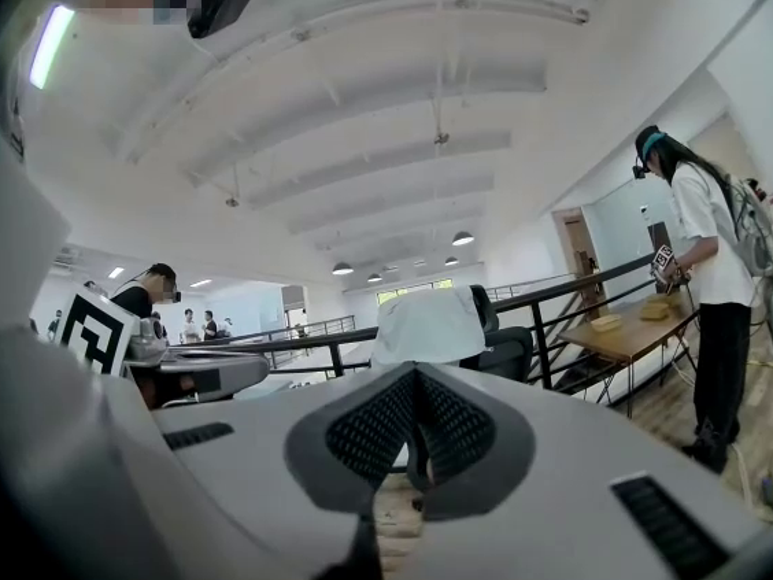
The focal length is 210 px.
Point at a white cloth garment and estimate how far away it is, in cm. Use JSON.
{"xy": [435, 327], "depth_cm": 51.1}
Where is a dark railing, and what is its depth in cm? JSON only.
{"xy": [536, 299], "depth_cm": 136.4}
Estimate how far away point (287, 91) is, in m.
1.909
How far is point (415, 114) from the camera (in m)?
2.885
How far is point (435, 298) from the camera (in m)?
0.556
